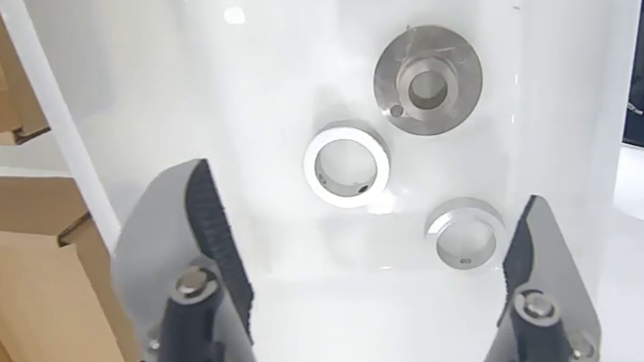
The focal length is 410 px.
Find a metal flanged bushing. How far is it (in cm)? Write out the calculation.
Pixel: (426, 78)
Edge pixels: (427, 25), (427, 134)
Apparent span = 134 - 25 = 109 px
Actual span ≈ 5.6 cm
Distance = focal length * actual span / apparent span = 410 * 5.6 / 109 = 21.1 cm
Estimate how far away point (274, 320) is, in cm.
30.9
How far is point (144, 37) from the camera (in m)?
0.223
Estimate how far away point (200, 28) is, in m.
0.218
